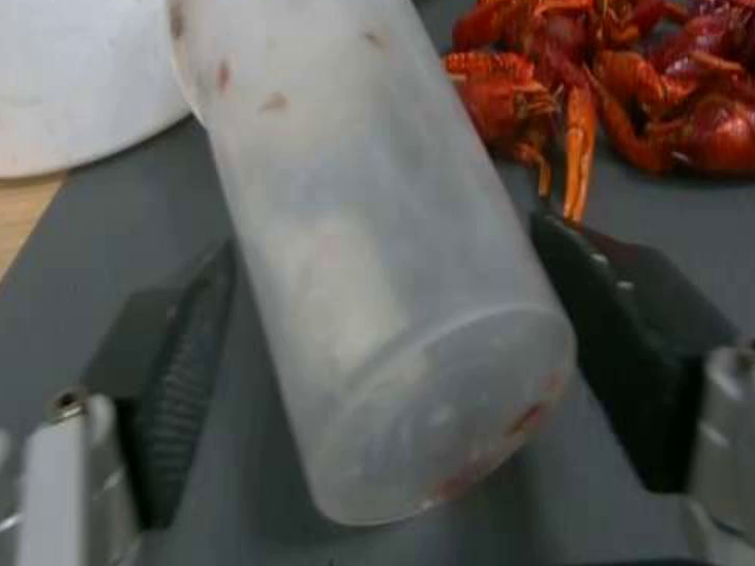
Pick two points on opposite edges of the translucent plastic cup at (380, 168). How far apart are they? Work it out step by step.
Actual span ≈ 6.2 cm
Edge pixels: (230, 216), (478, 138)
Span in pixels = √((478 - 230)² + (216 - 138)²) = 260 px
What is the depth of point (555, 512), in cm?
11.4
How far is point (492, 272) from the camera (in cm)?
9.3
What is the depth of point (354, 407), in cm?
9.1
